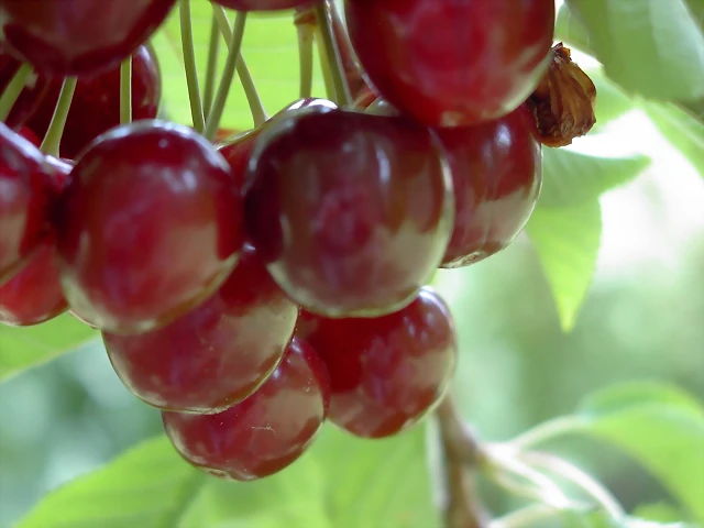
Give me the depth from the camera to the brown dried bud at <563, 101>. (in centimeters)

15.0 centimeters

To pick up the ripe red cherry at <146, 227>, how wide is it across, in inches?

0.9 inches

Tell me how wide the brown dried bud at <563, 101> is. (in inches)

0.3 inches

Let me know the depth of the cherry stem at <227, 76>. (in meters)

0.145 meters

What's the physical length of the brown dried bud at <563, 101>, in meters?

0.012 meters

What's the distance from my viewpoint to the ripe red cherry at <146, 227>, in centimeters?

12.7 centimeters

